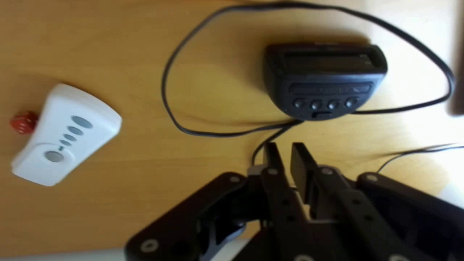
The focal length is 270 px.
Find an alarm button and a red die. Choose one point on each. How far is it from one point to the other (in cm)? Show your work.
Alarm button: at (333, 104), depth ≈ 22.3 cm
Red die: at (24, 122), depth ≈ 23.9 cm
Gap in the image plane ≈ 27.2 cm
Depth gap = 23.9 - 22.3 = 1.6 cm
Straight-line distance = √(gap in the image plane² + depth gap²) = √(27.2² + 1.6²) = 27.2 cm
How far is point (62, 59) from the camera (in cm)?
21.6
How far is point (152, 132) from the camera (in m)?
0.279
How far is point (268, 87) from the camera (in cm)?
22.8
